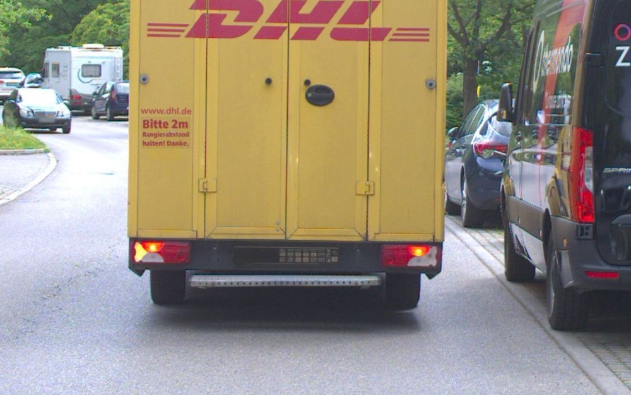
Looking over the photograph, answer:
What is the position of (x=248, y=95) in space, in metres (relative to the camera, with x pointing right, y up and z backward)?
(-0.43, 0.65, -13.79)

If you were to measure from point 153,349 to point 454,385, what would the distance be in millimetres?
2295

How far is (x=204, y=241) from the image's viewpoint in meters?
13.8

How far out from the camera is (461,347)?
44.5ft

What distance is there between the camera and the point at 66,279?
18.0m

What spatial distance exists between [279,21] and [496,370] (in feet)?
9.15

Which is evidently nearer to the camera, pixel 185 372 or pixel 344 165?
pixel 185 372

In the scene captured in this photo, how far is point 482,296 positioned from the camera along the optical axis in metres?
17.1

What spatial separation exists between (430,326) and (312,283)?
1.27 meters

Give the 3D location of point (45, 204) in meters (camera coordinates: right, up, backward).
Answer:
(-3.62, -0.09, -29.17)

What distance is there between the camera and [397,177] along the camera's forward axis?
45.4 ft

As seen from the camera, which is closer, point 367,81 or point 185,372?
point 185,372

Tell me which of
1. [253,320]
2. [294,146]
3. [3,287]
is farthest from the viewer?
[3,287]

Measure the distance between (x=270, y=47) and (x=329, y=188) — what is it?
0.97 metres

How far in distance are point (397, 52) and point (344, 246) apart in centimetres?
127

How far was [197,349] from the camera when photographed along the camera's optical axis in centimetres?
1331

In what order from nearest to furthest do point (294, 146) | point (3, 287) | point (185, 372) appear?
1. point (185, 372)
2. point (294, 146)
3. point (3, 287)

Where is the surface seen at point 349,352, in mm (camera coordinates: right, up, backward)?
(206, -943, -13299)

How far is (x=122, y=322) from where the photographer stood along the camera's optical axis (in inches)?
582

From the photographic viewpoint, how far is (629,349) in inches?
524

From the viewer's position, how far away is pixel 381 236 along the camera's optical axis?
13.8 metres

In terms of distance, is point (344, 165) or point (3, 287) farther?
point (3, 287)

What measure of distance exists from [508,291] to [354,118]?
407cm
